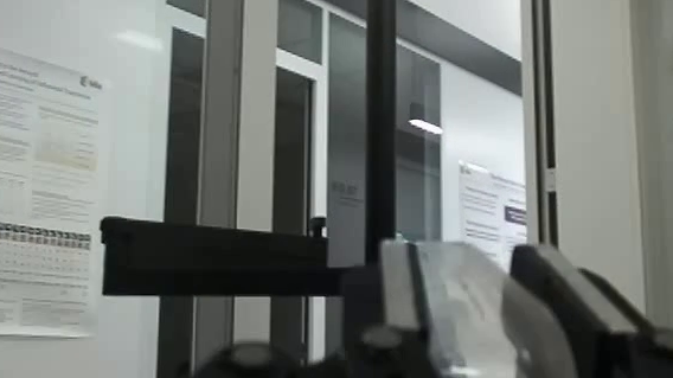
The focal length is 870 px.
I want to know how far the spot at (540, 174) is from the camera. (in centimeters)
Estimated at 231.5cm.

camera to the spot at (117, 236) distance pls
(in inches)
Its depth is about 34.1in.

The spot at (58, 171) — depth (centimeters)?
Around 271.7cm.

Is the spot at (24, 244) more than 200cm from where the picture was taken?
yep

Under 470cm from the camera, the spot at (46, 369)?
yep

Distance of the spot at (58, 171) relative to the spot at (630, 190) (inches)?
~66.7in

